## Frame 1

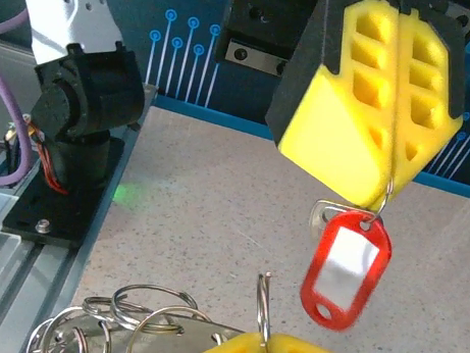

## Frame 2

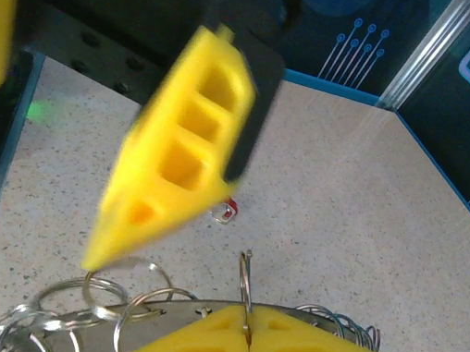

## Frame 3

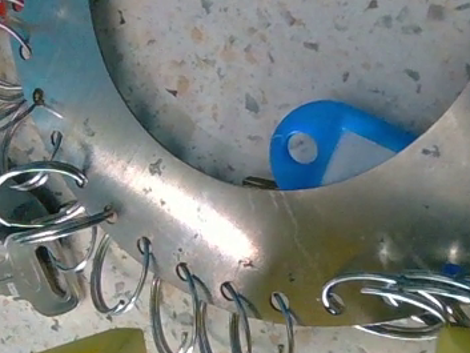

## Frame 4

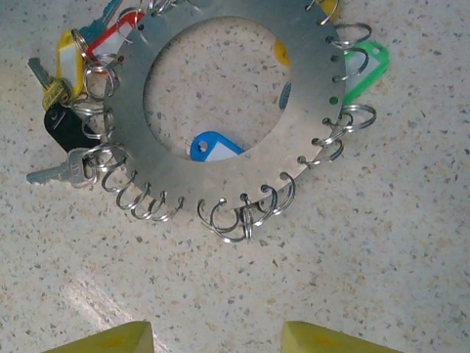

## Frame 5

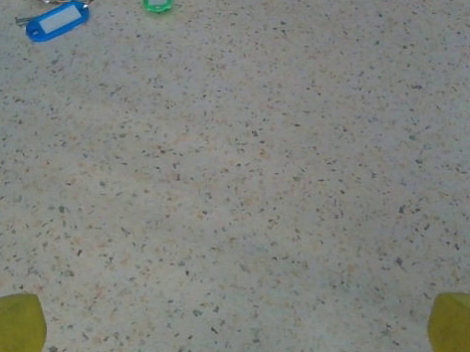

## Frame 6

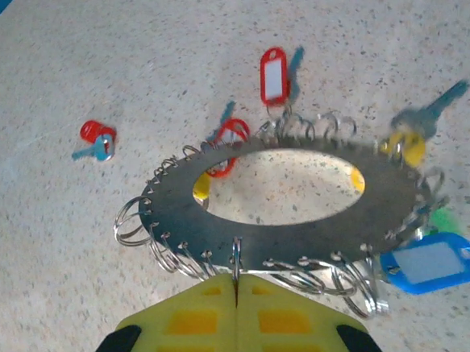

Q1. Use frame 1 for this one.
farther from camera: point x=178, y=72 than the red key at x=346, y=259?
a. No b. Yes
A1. b. Yes

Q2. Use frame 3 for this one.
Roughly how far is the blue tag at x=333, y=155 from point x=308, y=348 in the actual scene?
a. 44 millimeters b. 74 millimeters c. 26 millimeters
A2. a. 44 millimeters

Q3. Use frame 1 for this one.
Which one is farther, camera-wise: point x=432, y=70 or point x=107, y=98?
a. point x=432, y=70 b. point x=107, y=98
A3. b. point x=107, y=98

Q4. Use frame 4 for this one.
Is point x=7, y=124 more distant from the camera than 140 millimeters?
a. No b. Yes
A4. b. Yes

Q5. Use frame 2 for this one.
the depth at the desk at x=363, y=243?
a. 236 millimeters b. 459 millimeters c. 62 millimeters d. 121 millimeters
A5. b. 459 millimeters

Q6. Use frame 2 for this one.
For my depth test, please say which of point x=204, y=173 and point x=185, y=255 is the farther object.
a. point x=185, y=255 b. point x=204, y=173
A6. a. point x=185, y=255

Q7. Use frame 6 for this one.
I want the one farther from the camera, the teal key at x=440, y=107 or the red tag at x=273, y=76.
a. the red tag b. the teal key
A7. a. the red tag

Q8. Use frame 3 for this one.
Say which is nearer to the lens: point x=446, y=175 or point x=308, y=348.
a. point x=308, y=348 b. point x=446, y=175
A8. b. point x=446, y=175

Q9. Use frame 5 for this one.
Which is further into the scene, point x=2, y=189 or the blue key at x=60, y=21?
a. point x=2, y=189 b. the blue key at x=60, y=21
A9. b. the blue key at x=60, y=21

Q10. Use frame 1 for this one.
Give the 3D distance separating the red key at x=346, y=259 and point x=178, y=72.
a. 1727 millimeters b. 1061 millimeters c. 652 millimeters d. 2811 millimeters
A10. c. 652 millimeters

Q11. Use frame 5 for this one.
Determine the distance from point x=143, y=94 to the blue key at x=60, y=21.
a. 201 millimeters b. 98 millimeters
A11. b. 98 millimeters

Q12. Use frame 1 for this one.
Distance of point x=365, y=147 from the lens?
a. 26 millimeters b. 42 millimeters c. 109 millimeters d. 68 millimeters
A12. c. 109 millimeters

